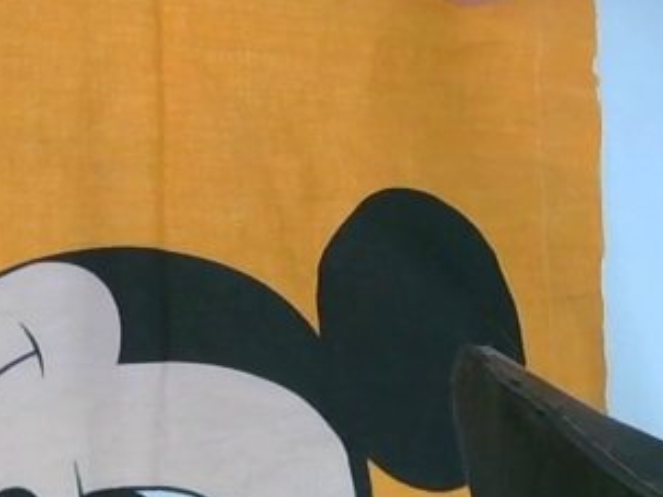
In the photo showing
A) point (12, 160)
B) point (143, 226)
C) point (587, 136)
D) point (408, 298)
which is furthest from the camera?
point (587, 136)

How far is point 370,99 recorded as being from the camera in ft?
1.492

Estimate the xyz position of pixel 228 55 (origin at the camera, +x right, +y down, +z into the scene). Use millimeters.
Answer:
(-50, -93, 413)

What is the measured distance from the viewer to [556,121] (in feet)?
1.725

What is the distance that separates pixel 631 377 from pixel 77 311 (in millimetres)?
351

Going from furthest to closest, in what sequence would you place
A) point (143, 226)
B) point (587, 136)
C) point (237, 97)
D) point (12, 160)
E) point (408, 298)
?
1. point (587, 136)
2. point (408, 298)
3. point (237, 97)
4. point (143, 226)
5. point (12, 160)

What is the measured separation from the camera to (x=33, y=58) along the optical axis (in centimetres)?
36.2

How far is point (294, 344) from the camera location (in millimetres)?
424

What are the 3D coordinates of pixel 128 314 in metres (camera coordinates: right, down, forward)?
(-0.092, 0.030, 0.379)

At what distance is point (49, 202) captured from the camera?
362 millimetres

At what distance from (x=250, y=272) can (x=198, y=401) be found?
2.62 inches

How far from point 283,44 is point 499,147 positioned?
0.479 feet

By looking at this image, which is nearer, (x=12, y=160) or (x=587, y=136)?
(x=12, y=160)

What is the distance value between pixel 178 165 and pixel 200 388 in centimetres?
10.5

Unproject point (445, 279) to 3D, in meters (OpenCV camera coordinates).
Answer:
(0.060, 0.017, 0.476)

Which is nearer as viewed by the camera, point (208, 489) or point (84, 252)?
point (84, 252)

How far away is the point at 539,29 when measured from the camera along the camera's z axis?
1.711ft

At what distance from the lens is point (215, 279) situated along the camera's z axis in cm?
40.3

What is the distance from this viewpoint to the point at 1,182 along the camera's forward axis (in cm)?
35.2

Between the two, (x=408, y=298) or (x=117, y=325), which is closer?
(x=117, y=325)

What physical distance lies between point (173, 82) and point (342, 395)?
177 millimetres

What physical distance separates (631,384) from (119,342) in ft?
1.084

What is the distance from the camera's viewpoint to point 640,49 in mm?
570
